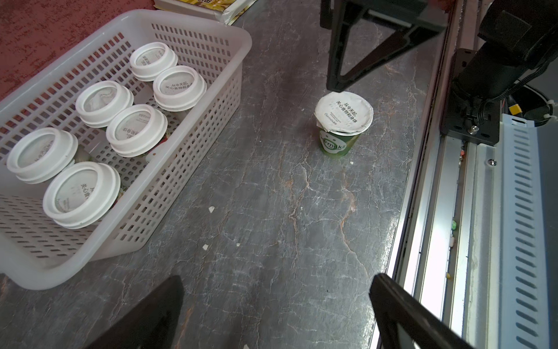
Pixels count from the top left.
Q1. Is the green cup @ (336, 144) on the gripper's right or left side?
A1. right

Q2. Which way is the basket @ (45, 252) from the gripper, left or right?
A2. left

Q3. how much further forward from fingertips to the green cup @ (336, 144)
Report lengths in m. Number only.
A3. 0.190

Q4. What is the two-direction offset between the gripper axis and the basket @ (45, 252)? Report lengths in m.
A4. 0.218 to the left; 0.057 down

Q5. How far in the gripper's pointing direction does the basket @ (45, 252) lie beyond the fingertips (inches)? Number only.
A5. 2.8

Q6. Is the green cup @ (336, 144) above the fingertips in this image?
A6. yes

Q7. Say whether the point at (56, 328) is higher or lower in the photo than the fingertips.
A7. lower

